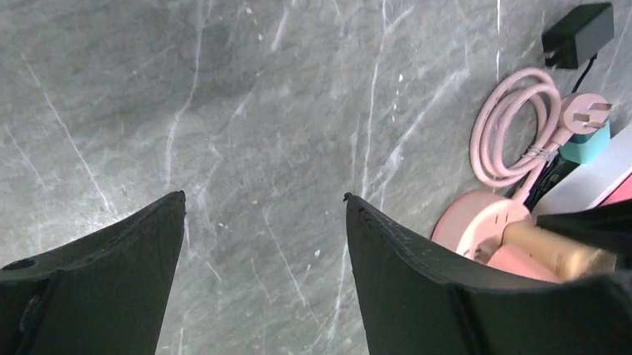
Query: Would you need to subtract from the black adapter's x-coordinate to reach the centre's x?
[A] yes
[B] no
Result: [A]
Query: Suppose a check flags an error unless the black adapter sits right of the gripper from the camera's view. Would the check pass?
[A] no
[B] yes
Result: [B]
